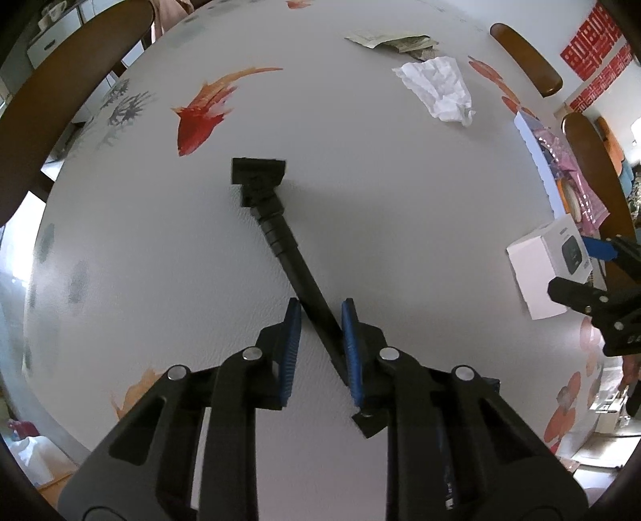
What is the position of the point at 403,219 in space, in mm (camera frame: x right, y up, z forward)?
(52, 21, 152)

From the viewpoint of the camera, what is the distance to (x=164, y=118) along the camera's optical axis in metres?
0.150

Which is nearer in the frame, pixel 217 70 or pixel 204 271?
pixel 204 271

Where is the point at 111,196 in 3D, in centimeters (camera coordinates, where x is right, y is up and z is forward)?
(-15.1, 3.9, 12.7)

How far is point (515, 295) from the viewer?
5.98 inches

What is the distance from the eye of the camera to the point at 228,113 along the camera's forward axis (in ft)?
0.518

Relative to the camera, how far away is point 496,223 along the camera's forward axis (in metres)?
0.167

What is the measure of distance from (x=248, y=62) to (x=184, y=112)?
8.5 cm

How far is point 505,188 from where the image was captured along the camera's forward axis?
0.597ft

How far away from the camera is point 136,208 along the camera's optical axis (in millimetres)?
129

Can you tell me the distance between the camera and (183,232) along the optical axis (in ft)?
0.426

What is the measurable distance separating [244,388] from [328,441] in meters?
0.083

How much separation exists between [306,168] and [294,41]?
18.9 cm

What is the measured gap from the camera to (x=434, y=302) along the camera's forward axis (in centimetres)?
14.0

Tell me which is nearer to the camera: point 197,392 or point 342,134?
point 197,392

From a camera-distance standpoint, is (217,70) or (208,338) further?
(217,70)

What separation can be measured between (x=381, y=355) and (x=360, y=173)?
0.385ft
